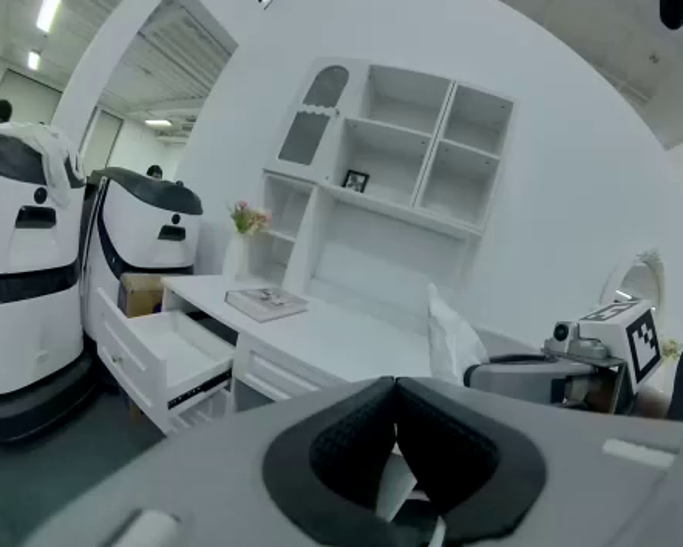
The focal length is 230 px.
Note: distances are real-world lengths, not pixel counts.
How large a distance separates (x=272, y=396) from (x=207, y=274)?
120.1 centimetres

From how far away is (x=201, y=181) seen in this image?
1.585 m

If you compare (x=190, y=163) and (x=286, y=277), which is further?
(x=190, y=163)

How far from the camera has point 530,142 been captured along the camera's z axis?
2.777ft

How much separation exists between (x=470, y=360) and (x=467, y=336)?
0.066 ft

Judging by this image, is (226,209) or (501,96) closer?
(501,96)

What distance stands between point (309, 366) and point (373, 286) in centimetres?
64.8

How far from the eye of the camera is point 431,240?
3.492ft

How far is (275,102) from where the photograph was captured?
137.4 cm

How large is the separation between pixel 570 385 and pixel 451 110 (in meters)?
1.280

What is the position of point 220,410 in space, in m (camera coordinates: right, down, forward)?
(-0.430, 0.459, 0.725)

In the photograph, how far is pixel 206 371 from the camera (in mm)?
607

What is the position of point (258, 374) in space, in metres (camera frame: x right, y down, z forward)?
(-0.244, 0.287, 0.649)

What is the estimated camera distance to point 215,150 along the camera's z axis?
60.86 inches

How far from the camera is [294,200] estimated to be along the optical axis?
1285 millimetres

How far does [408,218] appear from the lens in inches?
39.00
